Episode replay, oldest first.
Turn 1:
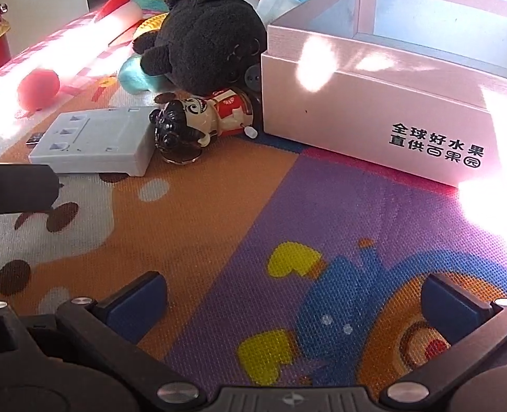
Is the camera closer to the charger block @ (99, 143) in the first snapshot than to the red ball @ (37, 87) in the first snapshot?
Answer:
yes
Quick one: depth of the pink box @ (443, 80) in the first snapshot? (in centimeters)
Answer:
15.5 centimeters
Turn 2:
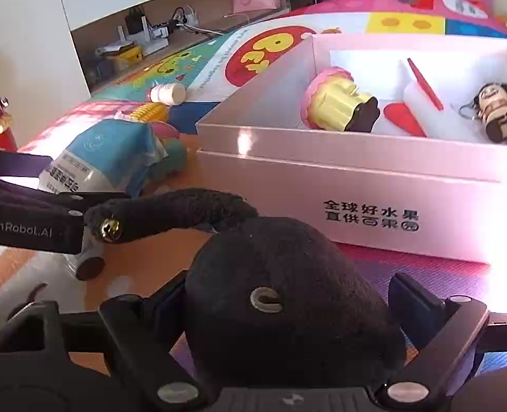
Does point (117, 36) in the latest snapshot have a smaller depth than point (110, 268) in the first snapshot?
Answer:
no
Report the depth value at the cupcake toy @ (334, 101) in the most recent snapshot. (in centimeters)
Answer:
27.3 centimeters
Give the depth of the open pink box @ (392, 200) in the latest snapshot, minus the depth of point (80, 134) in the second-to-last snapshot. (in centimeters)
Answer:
-4.2 centimeters
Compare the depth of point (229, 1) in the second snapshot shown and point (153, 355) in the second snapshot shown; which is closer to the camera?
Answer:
point (153, 355) in the second snapshot shown
